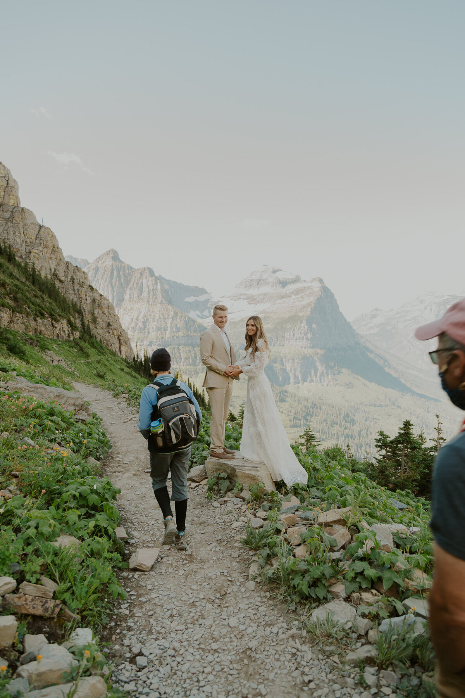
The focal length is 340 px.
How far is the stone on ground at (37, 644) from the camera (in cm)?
286.3
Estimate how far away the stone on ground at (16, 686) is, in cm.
247.5
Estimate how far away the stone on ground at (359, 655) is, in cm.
312.7
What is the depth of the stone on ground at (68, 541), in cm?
401.2
